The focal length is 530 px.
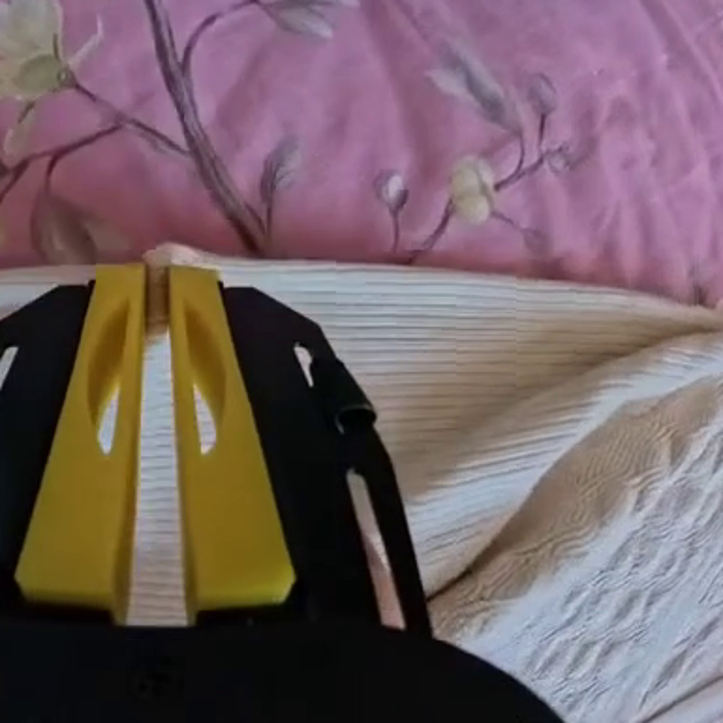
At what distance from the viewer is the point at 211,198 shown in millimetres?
203

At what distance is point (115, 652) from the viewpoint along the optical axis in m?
0.048

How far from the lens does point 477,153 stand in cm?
22.9

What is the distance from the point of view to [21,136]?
0.588 feet

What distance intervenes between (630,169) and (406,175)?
12.3 cm

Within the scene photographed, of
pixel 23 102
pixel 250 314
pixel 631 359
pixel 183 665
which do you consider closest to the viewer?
pixel 183 665

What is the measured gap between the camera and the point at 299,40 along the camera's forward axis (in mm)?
215

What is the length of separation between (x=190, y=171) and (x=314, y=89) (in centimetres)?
6.7

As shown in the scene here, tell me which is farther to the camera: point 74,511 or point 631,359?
point 631,359

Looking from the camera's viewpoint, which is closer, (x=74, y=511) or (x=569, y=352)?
(x=74, y=511)

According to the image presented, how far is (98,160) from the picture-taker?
18.9 cm

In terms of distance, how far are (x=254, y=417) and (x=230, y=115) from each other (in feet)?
0.558

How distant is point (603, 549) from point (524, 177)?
0.551 feet

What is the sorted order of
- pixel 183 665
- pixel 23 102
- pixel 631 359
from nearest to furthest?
pixel 183 665
pixel 23 102
pixel 631 359

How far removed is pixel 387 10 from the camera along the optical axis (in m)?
0.228

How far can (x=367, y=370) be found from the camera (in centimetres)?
20.3

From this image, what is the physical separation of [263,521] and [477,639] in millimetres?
187

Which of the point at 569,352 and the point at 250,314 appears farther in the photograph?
the point at 569,352

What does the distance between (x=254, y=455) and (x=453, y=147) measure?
19.1 cm

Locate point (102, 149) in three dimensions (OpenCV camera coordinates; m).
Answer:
(-0.105, -0.089, 0.190)

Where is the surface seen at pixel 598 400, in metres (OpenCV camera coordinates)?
(0.106, 0.019, 0.235)

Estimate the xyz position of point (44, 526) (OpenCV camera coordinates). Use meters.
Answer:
(-0.039, 0.023, 0.059)

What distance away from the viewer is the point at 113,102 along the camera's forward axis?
19.0cm
